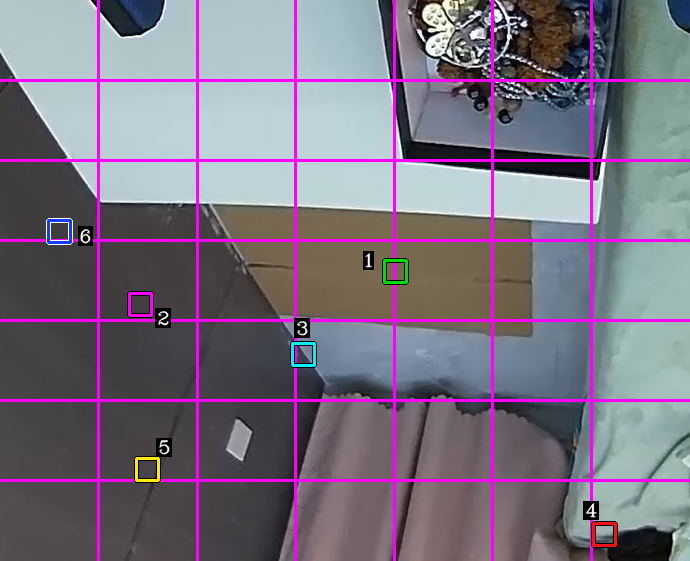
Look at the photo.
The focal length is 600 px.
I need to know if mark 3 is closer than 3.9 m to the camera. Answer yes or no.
yes
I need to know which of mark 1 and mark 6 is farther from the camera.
Mark 1 is the farther one.
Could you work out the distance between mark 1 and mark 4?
Close to 0.775 m.
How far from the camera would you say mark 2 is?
The camera is 1.110 m from mark 2.
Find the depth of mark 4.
Roughly 1.198 m.
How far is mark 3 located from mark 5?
About 0.743 m apart.
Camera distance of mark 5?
The depth is 1.141 m.
